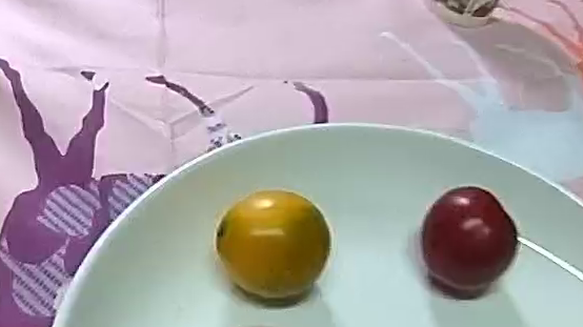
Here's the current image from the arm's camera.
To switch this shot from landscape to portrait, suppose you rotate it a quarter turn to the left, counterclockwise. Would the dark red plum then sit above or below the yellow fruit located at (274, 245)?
above
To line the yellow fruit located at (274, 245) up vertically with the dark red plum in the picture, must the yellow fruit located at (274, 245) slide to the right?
yes
